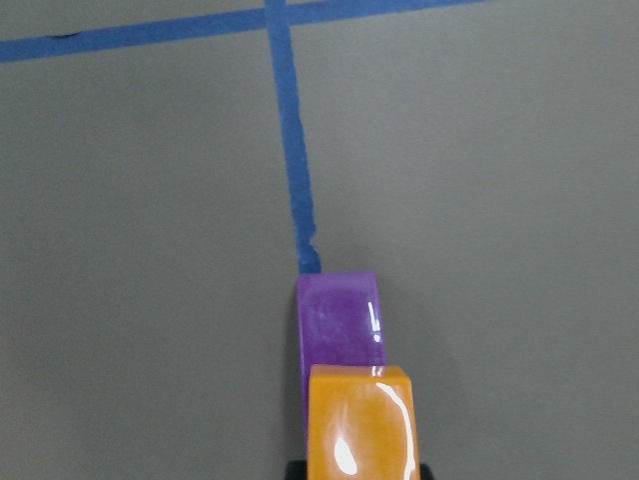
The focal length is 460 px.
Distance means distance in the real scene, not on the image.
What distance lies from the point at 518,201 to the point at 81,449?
0.21 metres

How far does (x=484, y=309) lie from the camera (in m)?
0.20

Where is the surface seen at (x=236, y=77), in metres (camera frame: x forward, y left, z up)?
(0.206, 0.038, 0.072)

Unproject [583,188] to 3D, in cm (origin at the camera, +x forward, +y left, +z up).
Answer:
(20.4, -11.6, 2.2)

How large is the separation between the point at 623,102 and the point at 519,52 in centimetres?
5.2

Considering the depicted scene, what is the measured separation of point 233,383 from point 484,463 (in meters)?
0.11

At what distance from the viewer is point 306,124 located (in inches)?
8.07

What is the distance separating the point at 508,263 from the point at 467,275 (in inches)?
0.74

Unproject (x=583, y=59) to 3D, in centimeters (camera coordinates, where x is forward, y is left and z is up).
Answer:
(20.9, -11.9, 8.1)

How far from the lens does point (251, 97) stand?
0.21 m

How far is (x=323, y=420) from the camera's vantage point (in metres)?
0.14

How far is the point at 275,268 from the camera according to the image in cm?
19.9

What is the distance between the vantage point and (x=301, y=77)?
0.678 feet

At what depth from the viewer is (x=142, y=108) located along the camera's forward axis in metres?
0.20

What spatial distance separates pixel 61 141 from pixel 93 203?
31 mm

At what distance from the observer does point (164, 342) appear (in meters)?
0.20

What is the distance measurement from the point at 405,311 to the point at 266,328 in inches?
2.38

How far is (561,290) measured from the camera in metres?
0.20
